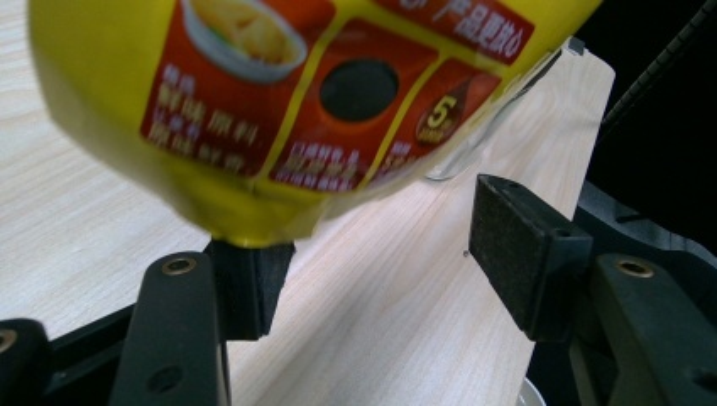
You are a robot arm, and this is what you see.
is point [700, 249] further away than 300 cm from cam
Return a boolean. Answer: false
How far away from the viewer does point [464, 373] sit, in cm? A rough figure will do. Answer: 16 cm or so.
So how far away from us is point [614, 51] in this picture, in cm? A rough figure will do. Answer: 91 cm.
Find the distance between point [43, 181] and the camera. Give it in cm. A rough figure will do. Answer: Point [43, 181] sits about 15 cm away.
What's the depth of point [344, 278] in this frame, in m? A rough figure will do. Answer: Point [344, 278] sits about 0.17 m away.
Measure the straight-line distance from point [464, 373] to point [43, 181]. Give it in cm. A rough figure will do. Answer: About 19 cm, straight-line.
